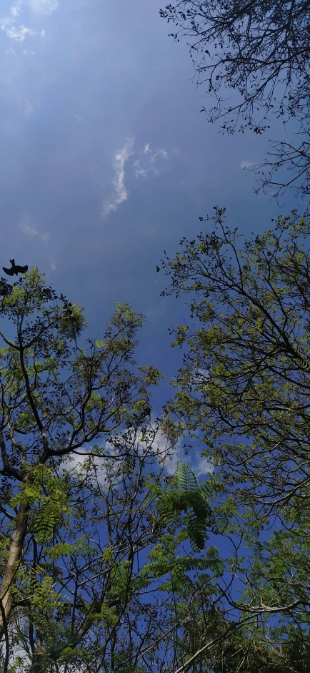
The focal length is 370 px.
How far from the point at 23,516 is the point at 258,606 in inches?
176

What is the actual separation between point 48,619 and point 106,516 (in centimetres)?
226

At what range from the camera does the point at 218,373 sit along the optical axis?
27.0 feet

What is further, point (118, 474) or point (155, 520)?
point (118, 474)

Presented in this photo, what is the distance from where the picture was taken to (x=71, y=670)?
5.84 m

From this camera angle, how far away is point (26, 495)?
5.57 m

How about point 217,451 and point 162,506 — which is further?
point 217,451

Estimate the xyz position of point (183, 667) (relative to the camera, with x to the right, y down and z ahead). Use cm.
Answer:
(24, 284, 317)

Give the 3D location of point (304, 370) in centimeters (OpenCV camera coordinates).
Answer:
(241, 54, 595)

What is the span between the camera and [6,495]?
344 inches

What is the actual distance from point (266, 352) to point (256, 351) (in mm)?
269

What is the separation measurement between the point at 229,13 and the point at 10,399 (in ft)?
29.4

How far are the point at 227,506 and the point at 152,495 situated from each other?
3.02 metres

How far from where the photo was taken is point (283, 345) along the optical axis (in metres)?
6.40

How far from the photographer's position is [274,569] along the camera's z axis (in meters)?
12.6

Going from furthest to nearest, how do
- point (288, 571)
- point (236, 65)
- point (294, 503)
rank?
1. point (288, 571)
2. point (294, 503)
3. point (236, 65)

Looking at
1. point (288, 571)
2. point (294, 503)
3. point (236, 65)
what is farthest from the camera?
point (288, 571)

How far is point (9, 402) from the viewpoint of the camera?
30.7 feet

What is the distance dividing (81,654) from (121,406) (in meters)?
5.42

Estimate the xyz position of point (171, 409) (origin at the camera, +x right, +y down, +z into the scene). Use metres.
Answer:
(0.40, 1.75, 8.84)

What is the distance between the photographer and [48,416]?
941 cm

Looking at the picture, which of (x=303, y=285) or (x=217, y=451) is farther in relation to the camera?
(x=217, y=451)

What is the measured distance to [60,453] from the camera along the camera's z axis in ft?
26.1
